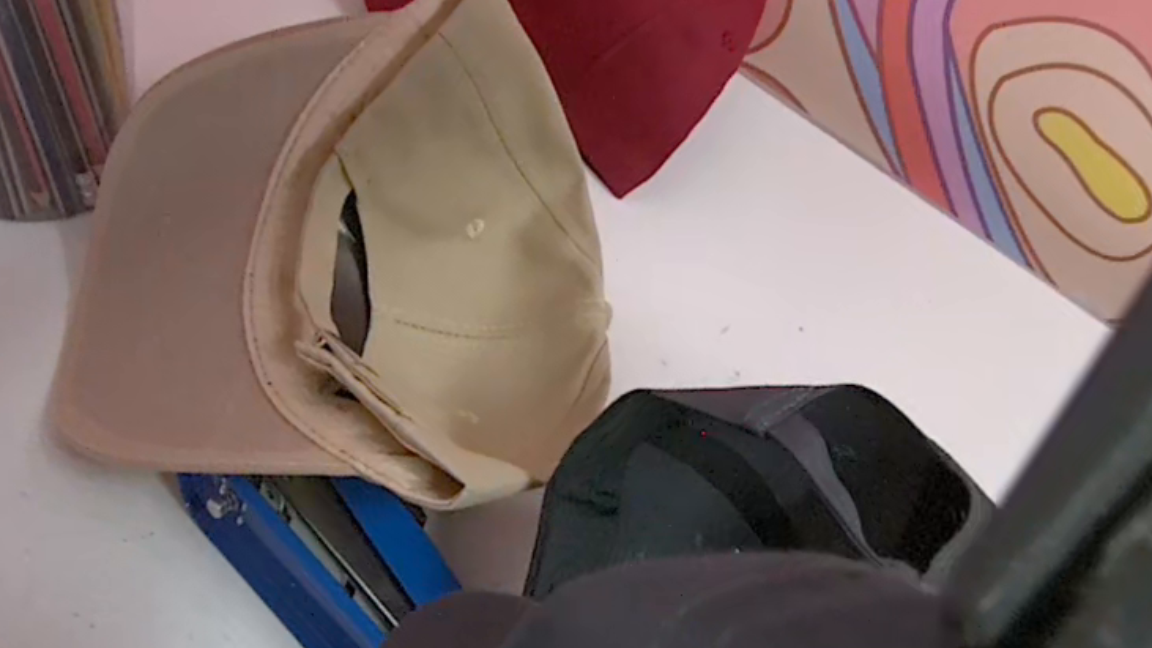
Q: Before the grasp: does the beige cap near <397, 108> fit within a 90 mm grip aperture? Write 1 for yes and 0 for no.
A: 0
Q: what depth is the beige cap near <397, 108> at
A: Roughly 16.5 in from the viewpoint.
